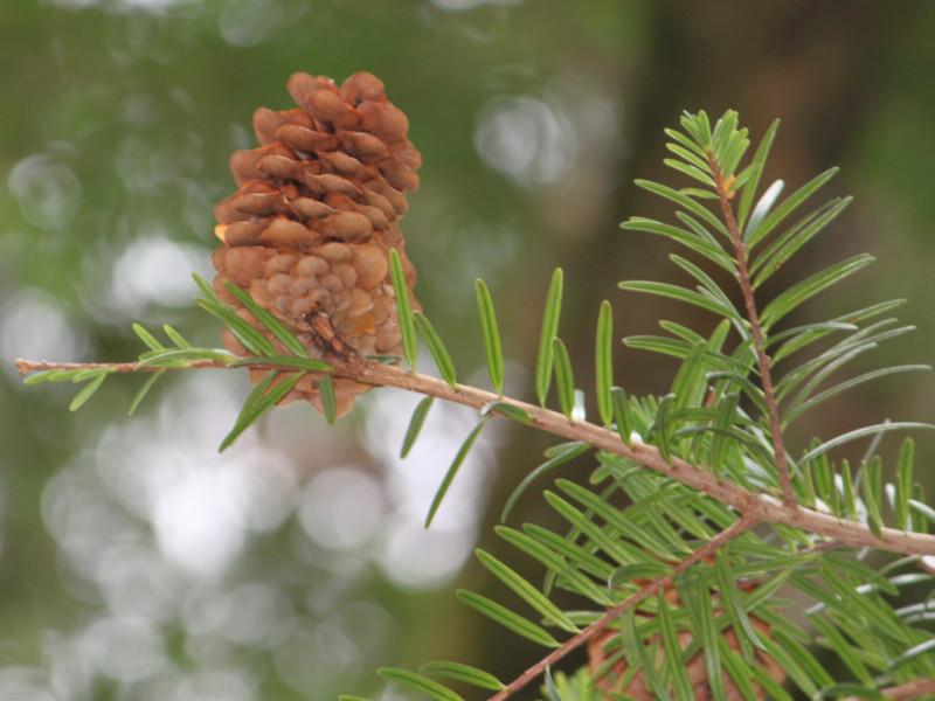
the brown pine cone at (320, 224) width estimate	3.5 centimetres
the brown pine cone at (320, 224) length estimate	6.2 centimetres
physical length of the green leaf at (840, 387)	2.8 centimetres
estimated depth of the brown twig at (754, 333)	22.6 centimetres
